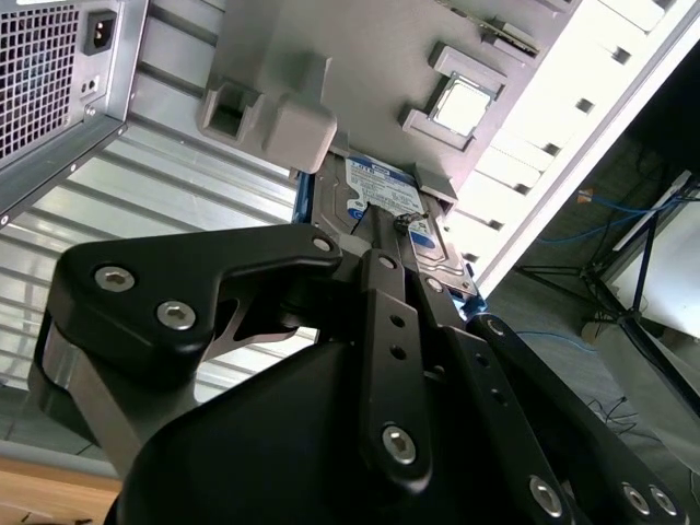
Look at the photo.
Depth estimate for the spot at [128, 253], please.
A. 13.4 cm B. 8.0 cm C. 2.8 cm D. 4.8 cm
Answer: B.
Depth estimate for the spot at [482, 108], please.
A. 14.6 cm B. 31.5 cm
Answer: B.
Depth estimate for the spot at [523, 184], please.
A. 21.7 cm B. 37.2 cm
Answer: B.
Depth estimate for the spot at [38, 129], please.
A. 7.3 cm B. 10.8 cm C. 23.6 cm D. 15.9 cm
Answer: C.
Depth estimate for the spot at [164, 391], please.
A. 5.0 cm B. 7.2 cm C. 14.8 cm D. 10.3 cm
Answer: B.
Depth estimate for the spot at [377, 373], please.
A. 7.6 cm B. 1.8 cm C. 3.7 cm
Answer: A.
